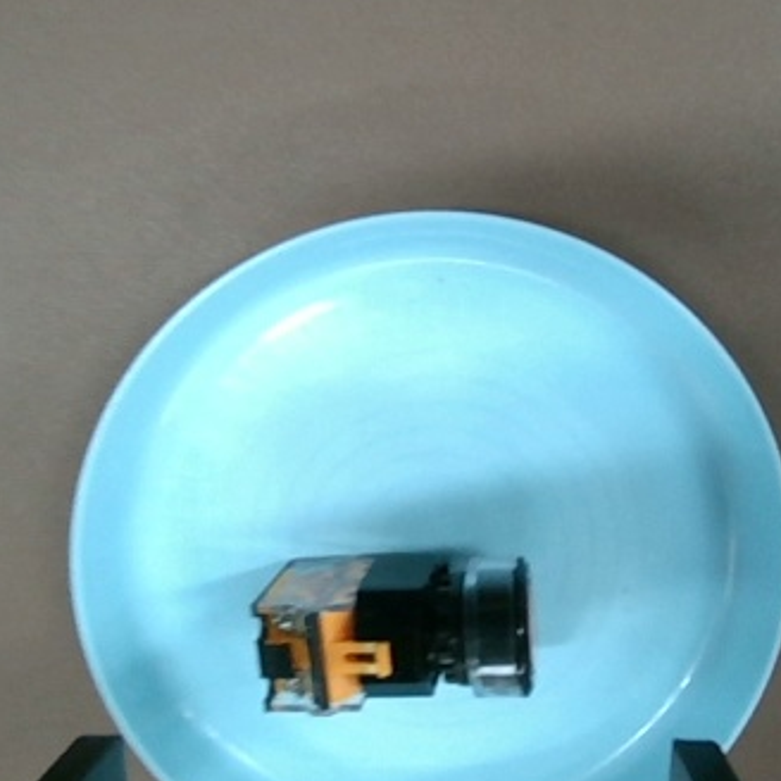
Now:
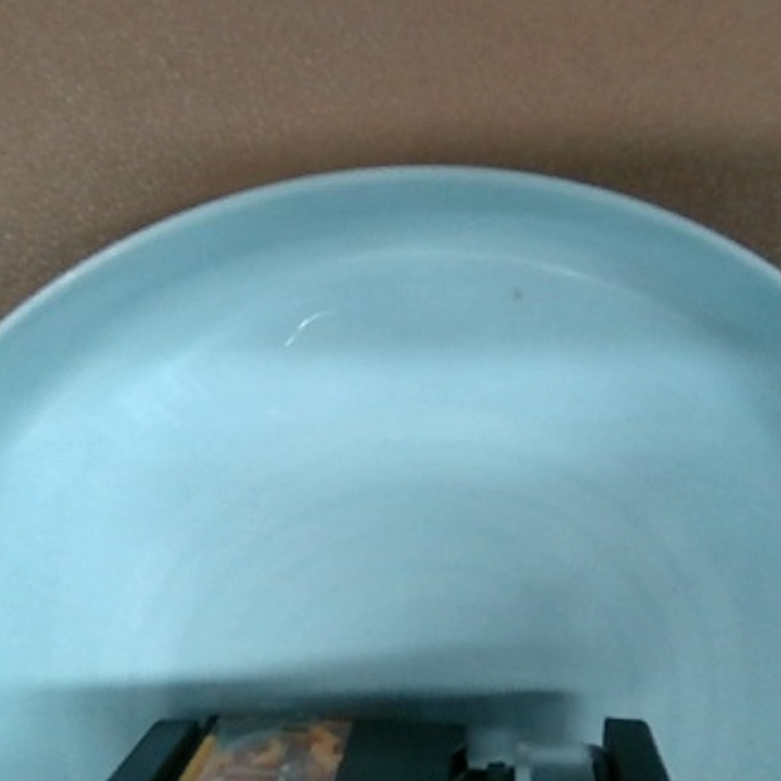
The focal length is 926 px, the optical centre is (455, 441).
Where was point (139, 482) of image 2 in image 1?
[241, 426]
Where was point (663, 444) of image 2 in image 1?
[553, 361]
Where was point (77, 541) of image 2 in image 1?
[209, 467]
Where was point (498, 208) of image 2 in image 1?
[426, 234]
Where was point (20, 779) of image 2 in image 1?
[192, 619]
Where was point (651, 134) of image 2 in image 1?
[519, 173]
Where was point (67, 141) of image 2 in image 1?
[175, 230]
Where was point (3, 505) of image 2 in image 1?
[165, 449]
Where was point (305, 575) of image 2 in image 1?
[347, 470]
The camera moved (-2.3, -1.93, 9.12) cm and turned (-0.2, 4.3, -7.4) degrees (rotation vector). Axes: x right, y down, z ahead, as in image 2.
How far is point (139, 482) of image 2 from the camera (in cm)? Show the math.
Match in image 1: (241, 426)
Lens distortion: small
Without the rotation = (241, 426) rotated by (0.2, -4.3, 7.4) degrees = (171, 390)
Shift in y = 390 - 482 = -92 px
Pixels from centre = 390 - 441 = -51 px
Depth = (focal length * move down - pixels from centre * move ahead) / shift = (926 * (-1.93) - (-51) * 9.12) / (-92) = (-1787.18 - (-465.12)) / (-92) = -1322.06 / (-92) = 14.4 cm
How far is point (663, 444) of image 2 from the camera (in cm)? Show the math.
Match in image 1: (553, 361)
Lens distortion: small
Without the rotation = (553, 361) rotated by (0.2, -4.3, 7.4) degrees = (493, 367)
Shift in x = 493 - 663 = -170 px
Pixels from centre = 493 - 455 = 38 px
Depth = (focal length * move right - pixels from centre * move ahead) / shift = (926 * (-2.3) - 38 * 9.12) / (-170) = (-2129.8 - 346.56) / (-170) = -2476.36 / (-170) = 14.6 cm
